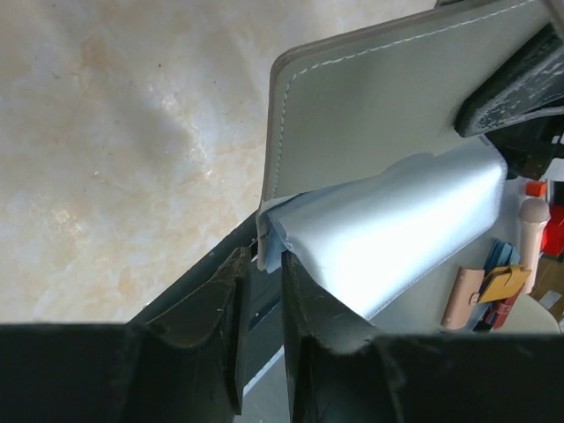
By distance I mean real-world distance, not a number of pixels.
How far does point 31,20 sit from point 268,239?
0.205 m

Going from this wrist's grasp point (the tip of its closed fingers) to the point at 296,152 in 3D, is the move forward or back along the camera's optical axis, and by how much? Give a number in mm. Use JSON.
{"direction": "back", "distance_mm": 50}

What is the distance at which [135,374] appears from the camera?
0.132 feet

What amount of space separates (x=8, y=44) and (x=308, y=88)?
0.223 metres

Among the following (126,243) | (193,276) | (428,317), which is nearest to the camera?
(126,243)

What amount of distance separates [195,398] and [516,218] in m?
0.850

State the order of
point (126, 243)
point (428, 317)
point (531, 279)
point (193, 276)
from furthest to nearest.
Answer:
point (531, 279)
point (428, 317)
point (193, 276)
point (126, 243)

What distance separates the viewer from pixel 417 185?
0.138 meters

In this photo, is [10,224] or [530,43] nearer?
[530,43]

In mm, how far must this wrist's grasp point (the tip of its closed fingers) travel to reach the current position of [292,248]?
21

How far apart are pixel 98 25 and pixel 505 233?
763mm

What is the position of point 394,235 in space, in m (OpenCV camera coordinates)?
(0.040, 0.009, 0.139)

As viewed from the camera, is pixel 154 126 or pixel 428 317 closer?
pixel 154 126

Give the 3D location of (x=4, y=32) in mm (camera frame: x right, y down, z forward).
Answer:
(-160, -103, 209)

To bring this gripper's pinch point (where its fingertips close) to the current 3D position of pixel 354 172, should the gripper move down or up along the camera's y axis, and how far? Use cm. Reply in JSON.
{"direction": "up", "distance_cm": 3.2}

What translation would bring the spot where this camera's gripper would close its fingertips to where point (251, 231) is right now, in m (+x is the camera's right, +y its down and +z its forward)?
(-0.022, 0.000, 0.215)

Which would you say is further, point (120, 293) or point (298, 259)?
point (120, 293)

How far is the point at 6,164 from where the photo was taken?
8.88 inches

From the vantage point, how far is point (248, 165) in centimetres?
34.1

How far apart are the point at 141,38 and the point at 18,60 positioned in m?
0.078

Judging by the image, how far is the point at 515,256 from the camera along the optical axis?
0.758 meters

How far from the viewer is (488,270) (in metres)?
0.713

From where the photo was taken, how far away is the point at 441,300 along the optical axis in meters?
0.646

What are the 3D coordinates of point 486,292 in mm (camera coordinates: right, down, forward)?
(368, 146, 701)

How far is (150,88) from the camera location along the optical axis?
27.0cm

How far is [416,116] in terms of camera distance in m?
0.109

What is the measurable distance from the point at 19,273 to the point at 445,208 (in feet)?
0.855
